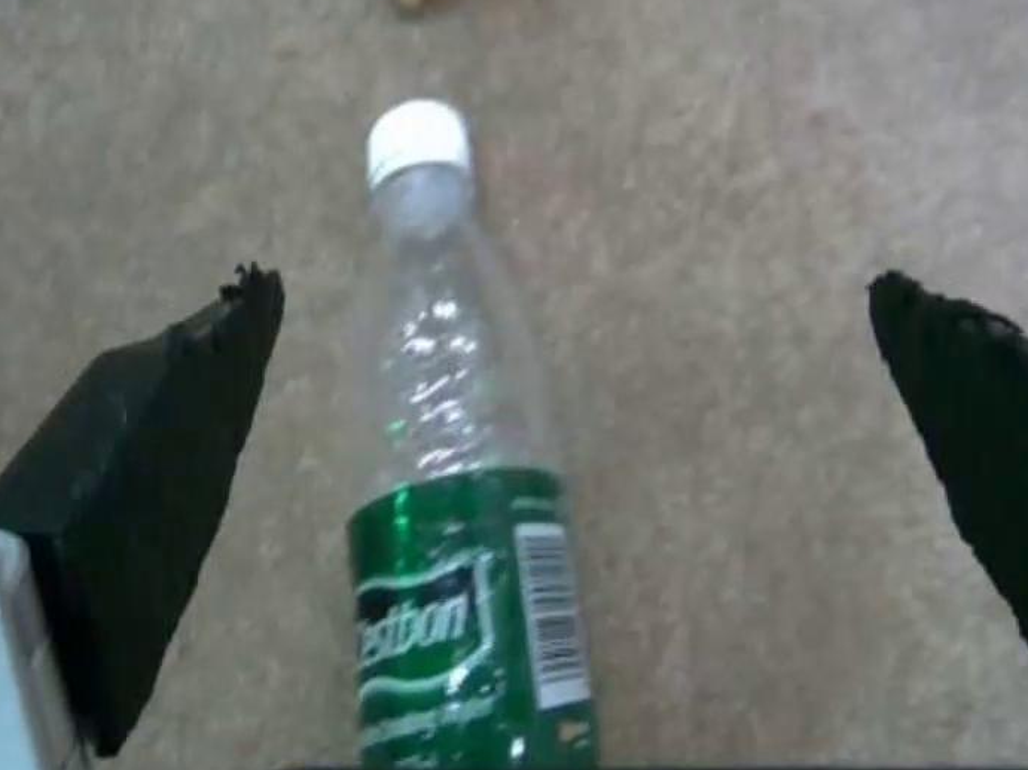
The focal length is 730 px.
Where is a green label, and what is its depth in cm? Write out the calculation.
Pixel: (472, 663)
Endpoints: (357, 629), (578, 616)
Apparent span = √((578 − 357)² + (629 − 616)²) = 221 px
Actual span ≈ 5.2 cm
Depth = focal length × actual span ÷ apparent span = 730 × 5.2 ÷ 221 = 17.2 cm
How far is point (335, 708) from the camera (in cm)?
19.9
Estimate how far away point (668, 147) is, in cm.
25.6
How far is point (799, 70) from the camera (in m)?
0.270
